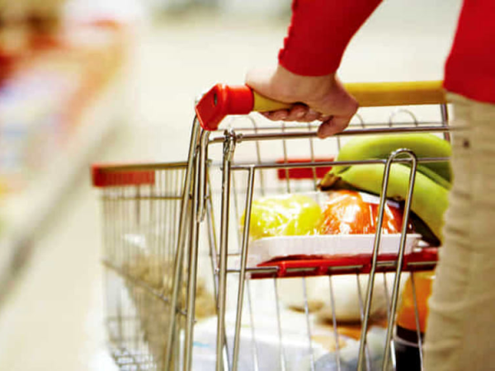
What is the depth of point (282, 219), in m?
2.050
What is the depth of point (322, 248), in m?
2.010
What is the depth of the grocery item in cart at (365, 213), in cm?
205.3
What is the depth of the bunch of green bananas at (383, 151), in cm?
211.5
